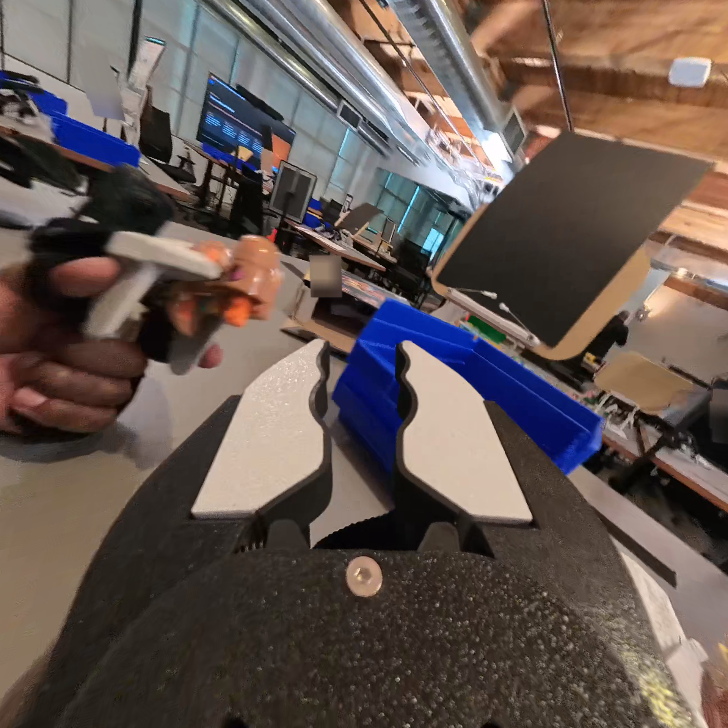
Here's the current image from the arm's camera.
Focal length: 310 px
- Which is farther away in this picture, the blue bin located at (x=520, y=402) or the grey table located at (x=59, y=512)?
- The blue bin.
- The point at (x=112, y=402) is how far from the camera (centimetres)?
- 19 centimetres.
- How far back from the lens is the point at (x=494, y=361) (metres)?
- 0.51 metres.
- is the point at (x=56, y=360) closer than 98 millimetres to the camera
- Nope.
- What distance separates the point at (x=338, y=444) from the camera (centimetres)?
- 33 centimetres.
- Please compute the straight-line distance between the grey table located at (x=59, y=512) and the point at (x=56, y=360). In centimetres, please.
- 9 centimetres.
